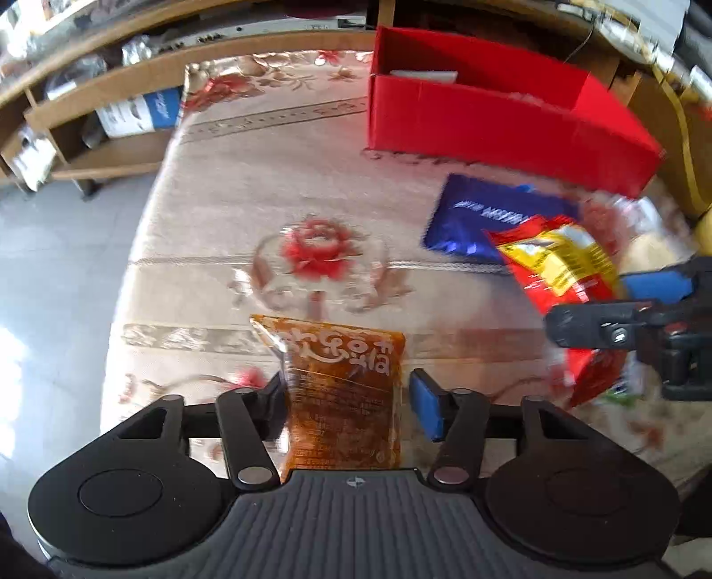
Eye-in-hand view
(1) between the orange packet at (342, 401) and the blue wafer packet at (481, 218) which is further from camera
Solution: the blue wafer packet
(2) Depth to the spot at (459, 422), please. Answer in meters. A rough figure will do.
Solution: 0.08 m
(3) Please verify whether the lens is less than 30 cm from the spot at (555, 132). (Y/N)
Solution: Y
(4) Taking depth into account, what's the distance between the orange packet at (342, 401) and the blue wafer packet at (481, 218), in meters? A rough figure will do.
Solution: 0.15 m
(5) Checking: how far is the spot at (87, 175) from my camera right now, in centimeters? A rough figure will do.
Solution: 49 cm
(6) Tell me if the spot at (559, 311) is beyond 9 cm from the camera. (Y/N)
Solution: Y
